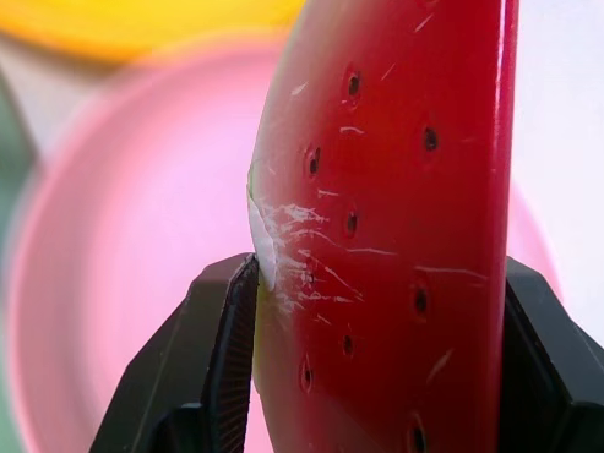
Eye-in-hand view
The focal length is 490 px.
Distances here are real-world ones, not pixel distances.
How distant is the point at (x=126, y=420) from the point at (x=80, y=320)?
Answer:
approx. 10.2 cm
How far from the camera would you say the point at (x=553, y=349) is?
Answer:
approx. 6.3 cm
Straight-line distance, the point at (x=553, y=349) to the point at (x=196, y=200)?
Answer:
approx. 13.8 cm
The point at (x=196, y=200): how much farther than the point at (x=80, y=320)?
Answer:
approx. 2.9 cm
